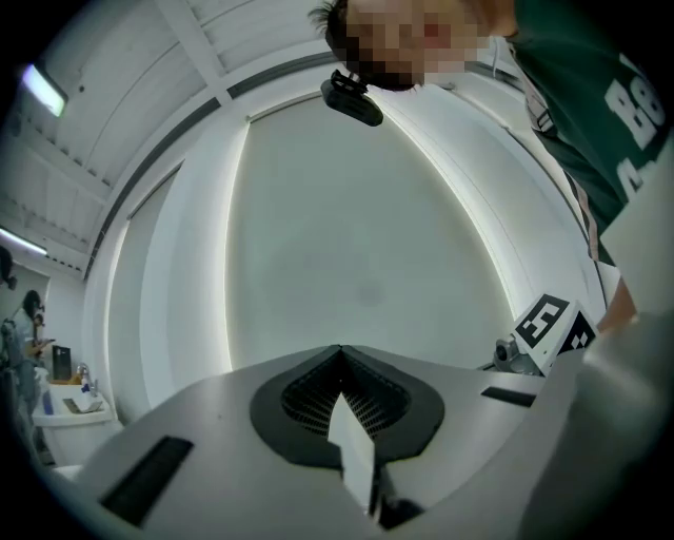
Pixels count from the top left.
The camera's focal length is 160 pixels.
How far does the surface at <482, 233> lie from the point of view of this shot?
32.2 cm

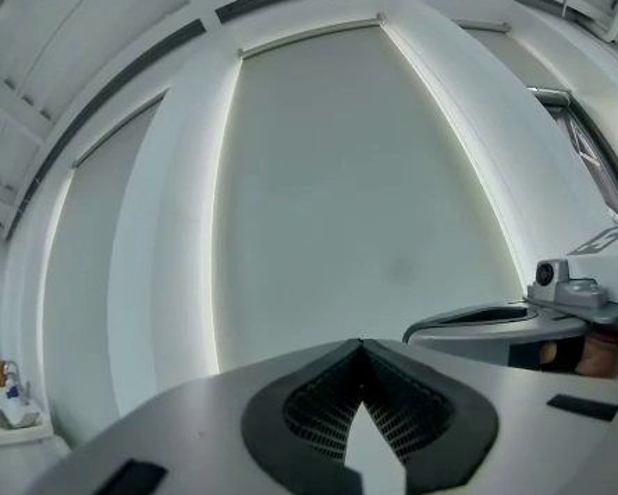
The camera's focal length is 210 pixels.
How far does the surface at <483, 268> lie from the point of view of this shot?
34.7 cm

